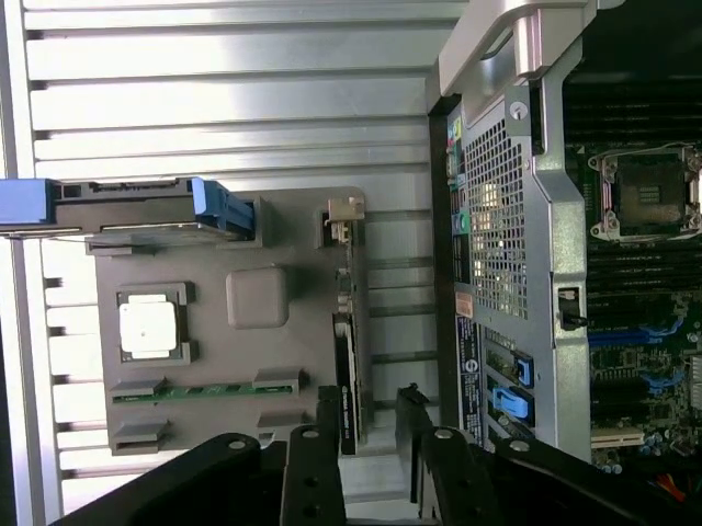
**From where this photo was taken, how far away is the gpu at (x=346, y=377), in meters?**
0.283

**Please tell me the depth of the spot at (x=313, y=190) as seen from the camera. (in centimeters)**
35.6

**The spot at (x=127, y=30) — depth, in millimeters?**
346

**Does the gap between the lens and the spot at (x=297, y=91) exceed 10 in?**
yes

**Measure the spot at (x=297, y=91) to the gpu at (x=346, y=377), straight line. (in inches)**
9.2

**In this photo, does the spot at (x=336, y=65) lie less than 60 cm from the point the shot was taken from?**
yes

